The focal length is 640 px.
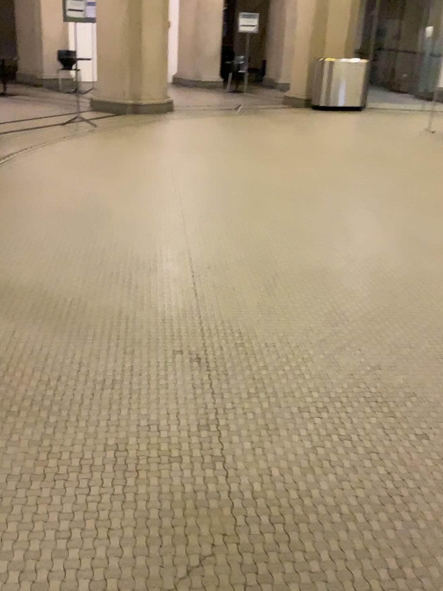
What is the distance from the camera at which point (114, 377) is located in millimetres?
2801

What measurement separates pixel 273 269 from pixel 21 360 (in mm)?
1848

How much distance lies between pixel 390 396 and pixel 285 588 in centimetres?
120

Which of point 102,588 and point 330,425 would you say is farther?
point 330,425

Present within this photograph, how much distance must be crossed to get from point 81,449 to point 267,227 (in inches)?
118

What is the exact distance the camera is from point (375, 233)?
4987mm

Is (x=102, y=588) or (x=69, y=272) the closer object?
(x=102, y=588)

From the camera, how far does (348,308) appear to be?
12.0ft

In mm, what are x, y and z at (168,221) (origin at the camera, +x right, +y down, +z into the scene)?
(-412, -575, 4951)

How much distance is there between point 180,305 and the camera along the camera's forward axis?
3.56 m

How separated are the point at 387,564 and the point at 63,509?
3.32 feet

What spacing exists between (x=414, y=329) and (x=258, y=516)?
1.74 metres

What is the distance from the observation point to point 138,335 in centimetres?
319

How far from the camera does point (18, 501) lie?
206 cm

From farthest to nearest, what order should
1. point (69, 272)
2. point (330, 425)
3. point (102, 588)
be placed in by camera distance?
point (69, 272)
point (330, 425)
point (102, 588)

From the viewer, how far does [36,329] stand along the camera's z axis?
3182 millimetres

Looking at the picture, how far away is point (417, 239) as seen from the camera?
491 centimetres

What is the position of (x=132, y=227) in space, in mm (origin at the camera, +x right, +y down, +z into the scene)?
(-667, -509, 4771)

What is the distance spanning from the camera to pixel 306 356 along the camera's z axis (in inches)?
122

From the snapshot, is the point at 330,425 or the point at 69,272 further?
the point at 69,272

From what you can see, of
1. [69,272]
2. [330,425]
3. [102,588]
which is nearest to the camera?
[102,588]

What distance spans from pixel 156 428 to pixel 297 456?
550mm

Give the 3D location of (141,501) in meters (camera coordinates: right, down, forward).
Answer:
(-0.26, 0.67, 2.10)
